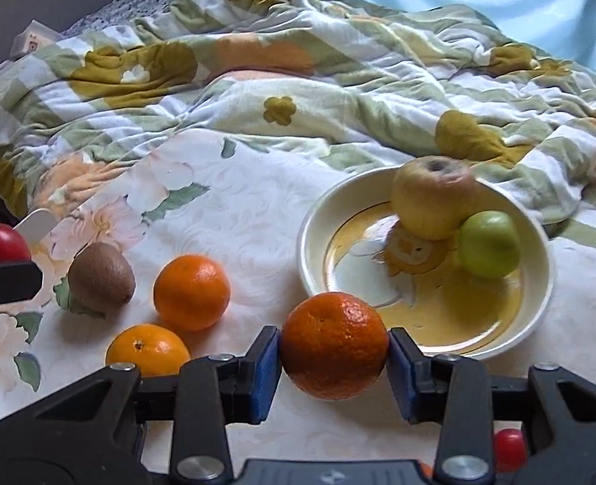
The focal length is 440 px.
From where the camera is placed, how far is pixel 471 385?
8.3cm

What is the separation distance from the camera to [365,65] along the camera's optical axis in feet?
2.992

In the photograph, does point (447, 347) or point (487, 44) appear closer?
point (447, 347)

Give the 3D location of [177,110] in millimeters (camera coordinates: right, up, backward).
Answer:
(-264, 284, -927)

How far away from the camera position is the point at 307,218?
0.346 m

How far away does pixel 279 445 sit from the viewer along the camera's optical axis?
0.850 feet

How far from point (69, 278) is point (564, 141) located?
0.753 metres

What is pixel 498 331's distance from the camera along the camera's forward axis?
29.1 cm

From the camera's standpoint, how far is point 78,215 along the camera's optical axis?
411mm

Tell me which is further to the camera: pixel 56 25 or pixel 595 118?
pixel 56 25

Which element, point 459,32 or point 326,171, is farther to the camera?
point 459,32

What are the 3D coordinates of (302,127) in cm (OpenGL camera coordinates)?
(0.7, 20.7, -79.6)

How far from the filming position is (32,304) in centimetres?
34.5

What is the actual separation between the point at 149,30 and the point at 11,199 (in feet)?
1.819

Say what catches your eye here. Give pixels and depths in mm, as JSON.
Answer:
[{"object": "dark orange", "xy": [334, 344], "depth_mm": 121}, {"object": "kiwi", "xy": [102, 278], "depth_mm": 317}, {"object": "yellow apple", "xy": [432, 197], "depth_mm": 321}, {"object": "rumpled quilt", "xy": [324, 59], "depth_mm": 916}, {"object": "cream bowl", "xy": [318, 246], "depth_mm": 347}, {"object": "floral cloth", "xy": [228, 197], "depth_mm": 422}]

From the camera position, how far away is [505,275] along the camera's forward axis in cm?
30.5

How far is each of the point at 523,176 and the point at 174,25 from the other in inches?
36.66

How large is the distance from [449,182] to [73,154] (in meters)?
0.777
